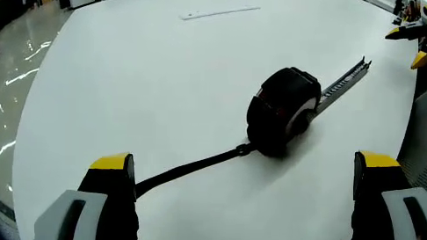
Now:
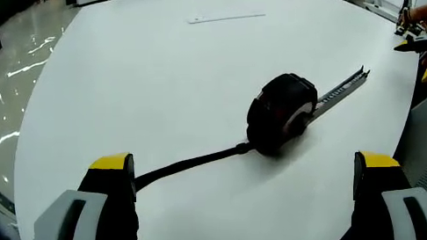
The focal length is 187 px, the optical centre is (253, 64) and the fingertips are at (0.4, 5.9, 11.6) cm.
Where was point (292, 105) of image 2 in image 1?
[295, 102]
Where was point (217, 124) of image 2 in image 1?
[216, 124]
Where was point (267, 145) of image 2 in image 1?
[270, 146]
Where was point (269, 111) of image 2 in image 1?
[270, 109]
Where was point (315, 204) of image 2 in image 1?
[322, 205]
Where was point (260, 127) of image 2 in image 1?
[261, 127]
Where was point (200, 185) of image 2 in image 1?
[202, 190]
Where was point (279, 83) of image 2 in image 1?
[280, 78]
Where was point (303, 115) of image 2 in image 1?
[306, 112]
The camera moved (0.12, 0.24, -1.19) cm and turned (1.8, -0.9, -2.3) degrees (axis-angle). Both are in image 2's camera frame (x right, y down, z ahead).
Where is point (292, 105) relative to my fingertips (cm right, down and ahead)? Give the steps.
Match in image 1: (295, 102)
Lens distortion: small
With the camera's turn undone = (295, 102) rotated by (-1.8, 0.9, 2.3) degrees = (297, 110)
Disparity in x = 297 - 292 = 5 px, too small to triangulate
Estimated depth ≈ 17.7 cm
Right of the camera ≈ 3.9 cm
Down from the camera ≈ 4.0 cm
From the fingertips = (right, down, depth) - fingertips = (3.9, 4.0, 17.7) - (0.4, 5.9, 11.6) = (3.5, -1.9, 6.1) cm
Between the fingers? no
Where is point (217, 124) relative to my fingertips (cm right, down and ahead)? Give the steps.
Match in image 1: (216, 124)
Lens distortion: small
With the camera's turn undone = (216, 124) rotated by (-1.8, 0.9, 2.3) degrees = (216, 129)
Disparity in y = 129 - 124 = 5 px, too small to triangulate
Estimated depth ≈ 23.0 cm
Right of the camera ≈ -4.6 cm
Down from the camera ≈ 7.7 cm
From the fingertips = (right, down, depth) - fingertips = (-4.6, 7.7, 23.0) - (0.4, 5.9, 11.6) = (-5.0, 1.8, 11.4) cm
Between the fingers? no
